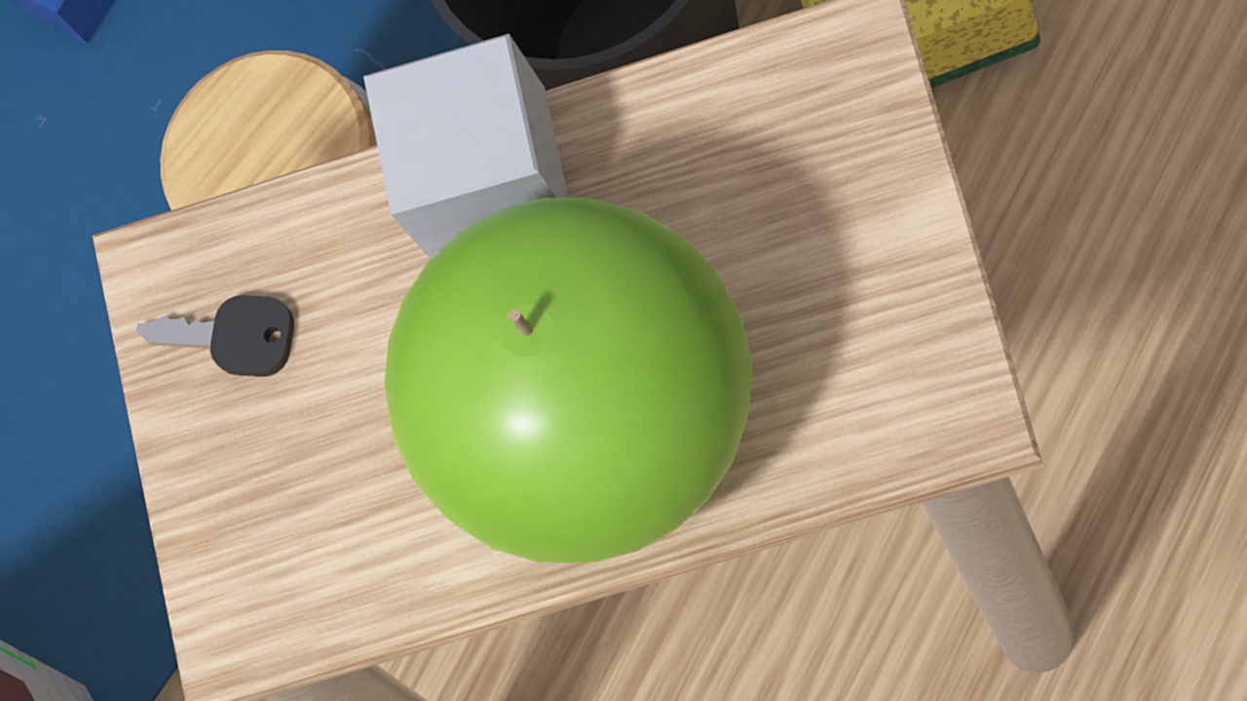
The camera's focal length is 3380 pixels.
Prompt: How far back from the lens is the key seen at (233,335)?
Response: Close to 768 millimetres.

Prompt: Give me the range from the camera to the cube seen at (463,138).
Response: 736 millimetres, roughly.

Prompt: what depth is point (1046,574) at
Response: Estimated at 846 millimetres.

